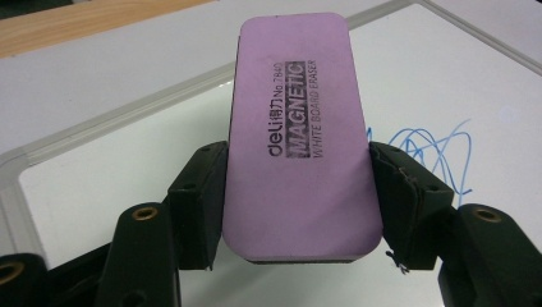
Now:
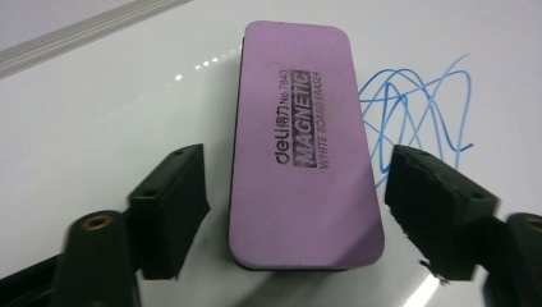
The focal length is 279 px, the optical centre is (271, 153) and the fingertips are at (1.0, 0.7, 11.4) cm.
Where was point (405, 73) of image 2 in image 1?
[421, 132]
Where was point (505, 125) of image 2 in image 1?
[497, 177]
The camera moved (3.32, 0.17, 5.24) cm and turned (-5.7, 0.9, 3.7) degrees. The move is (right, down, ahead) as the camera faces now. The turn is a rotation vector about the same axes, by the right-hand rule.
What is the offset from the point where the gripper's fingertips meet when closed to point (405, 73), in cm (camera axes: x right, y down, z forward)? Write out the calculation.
In image 1: (421, 132)
Lens distortion: small
With the camera's turn undone = (421, 132) rotated by (5.7, -0.9, -3.7) degrees = (415, 94)
Disparity in y = 94 − 73 = 21 px
Pixels from centre = 94 − 153 = -59 px
Depth = (focal length × move down − pixels from centre × move ahead) ÷ disparity = (279 × 0.17 − (-59) × 5.24) ÷ 21 = (47.43 − (-309.16)) ÷ 21 = 356.59 ÷ 21 = 17.0 cm
Right of the camera = (x − centre x) × depth ÷ focal length = (405 − 271) × 17.0 ÷ 279 = 8.2 cm
Down from the camera = (y − centre y) × depth ÷ focal length = (73 − 153) × 17.0 ÷ 279 = -4.9 cm
From the fingertips = (right, down, depth) − fingertips = (8.2, -4.9, 17.0) − (1.0, 0.7, 11.4) = (7.2, -5.6, 5.6) cm
Is that point where the fingertips would close? no
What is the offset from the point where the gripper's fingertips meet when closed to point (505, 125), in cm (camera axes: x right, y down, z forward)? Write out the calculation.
In image 1: (497, 177)
Lens distortion: small
With the camera's turn undone = (497, 177) rotated by (5.7, -0.9, -3.7) degrees = (490, 135)
Disparity in x = 490 − 505 = -15 px
Pixels from centre = 490 − 271 = 219 px
Depth = (focal length × move right − pixels from centre × move ahead) ÷ disparity = (279 × 3.32 − 219 × 5.24) ÷ (-15) = (926.28 − 1147.56) ÷ (-15) = -221.28 ÷ (-15) = 14.8 cm
Right of the camera ≈ 12.6 cm
Down from the camera ≈ -1.5 cm
From the fingertips = (right, down, depth) − fingertips = (12.6, -1.5, 14.8) − (1.0, 0.7, 11.4) = (11.6, -2.2, 3.4) cm
Is that point where the fingertips would close? no
